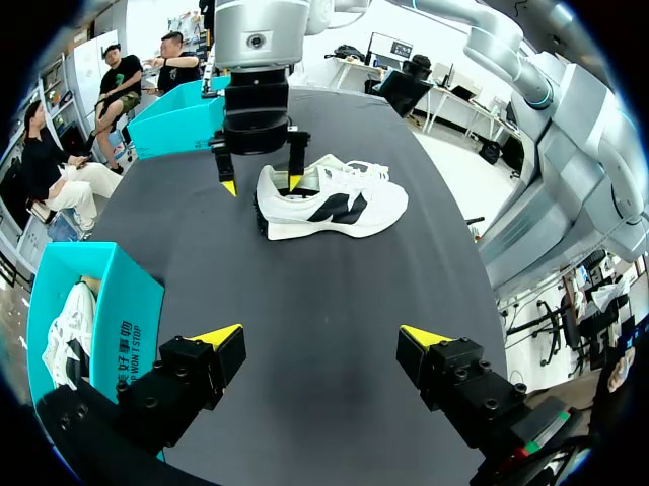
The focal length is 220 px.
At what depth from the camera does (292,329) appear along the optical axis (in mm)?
290

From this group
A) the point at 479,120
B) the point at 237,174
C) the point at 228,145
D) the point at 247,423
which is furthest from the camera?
the point at 479,120

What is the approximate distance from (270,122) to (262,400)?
1.098 feet

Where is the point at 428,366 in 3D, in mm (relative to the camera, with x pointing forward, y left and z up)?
(71, -44, -49)

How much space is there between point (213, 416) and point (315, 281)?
26.7 cm

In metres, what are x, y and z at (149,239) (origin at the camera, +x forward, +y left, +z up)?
(0.324, 0.345, 0.017)

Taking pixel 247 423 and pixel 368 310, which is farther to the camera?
pixel 368 310

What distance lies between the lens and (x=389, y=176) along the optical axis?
19.92 inches

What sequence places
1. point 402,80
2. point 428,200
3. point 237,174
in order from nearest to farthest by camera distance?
point 237,174
point 428,200
point 402,80

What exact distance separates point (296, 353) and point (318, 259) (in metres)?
0.156

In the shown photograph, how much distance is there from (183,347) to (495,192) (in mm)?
3111

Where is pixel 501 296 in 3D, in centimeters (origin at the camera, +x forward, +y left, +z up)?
(65.5, -75.5, -20.4)

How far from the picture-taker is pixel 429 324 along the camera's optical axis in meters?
0.316

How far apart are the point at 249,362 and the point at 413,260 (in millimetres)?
328

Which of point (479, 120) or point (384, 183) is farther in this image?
point (479, 120)

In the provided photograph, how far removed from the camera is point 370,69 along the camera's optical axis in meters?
1.836

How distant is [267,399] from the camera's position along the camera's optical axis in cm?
23.0

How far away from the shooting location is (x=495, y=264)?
606 millimetres

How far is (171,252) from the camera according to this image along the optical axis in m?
0.320

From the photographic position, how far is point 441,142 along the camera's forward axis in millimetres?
2456

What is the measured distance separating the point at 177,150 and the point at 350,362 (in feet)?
2.165

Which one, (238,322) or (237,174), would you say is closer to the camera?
(238,322)

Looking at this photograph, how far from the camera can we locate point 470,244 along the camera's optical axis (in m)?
0.427
